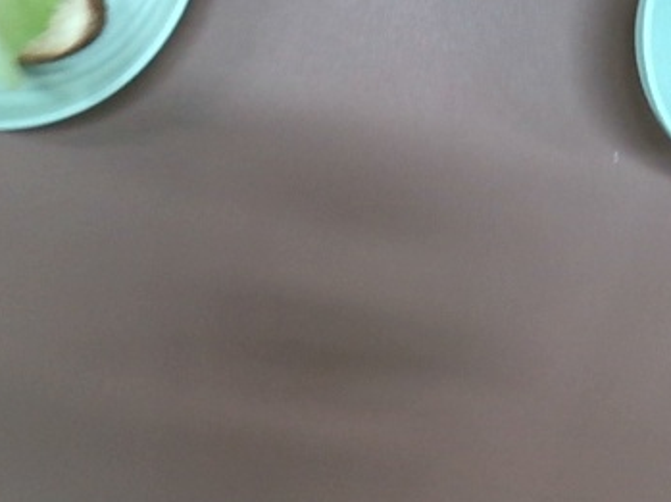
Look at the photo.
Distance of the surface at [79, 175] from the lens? 36.6 centimeters
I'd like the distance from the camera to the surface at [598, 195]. 36.0 centimeters
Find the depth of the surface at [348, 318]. 37.7 centimeters
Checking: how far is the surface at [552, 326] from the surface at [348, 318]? 10.5 centimeters
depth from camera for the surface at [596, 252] 36.7 centimeters
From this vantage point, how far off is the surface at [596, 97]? 35.0 centimeters
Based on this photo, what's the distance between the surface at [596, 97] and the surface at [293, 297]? 17.5 centimeters
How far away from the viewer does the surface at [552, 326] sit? 37.6 centimeters
